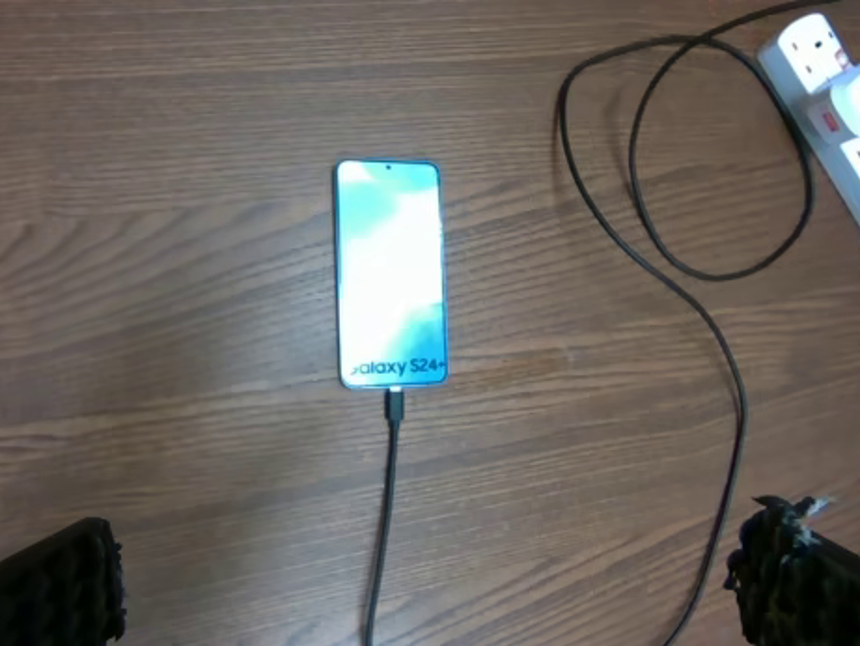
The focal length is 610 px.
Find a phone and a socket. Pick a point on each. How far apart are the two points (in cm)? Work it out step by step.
Phone: pixel (392, 295), depth ~ 42.2 cm
Socket: pixel (803, 56), depth ~ 50.1 cm
Gap across the image ~ 39.7 cm
Depth gap = 50.1 - 42.2 = 7.9 cm
Distance = sqrt(gap across the image**2 + depth gap**2) = sqrt(39.7**2 + 7.9**2) = 40.5 cm
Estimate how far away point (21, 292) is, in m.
0.371
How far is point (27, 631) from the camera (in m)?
0.072
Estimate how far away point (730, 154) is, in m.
0.512
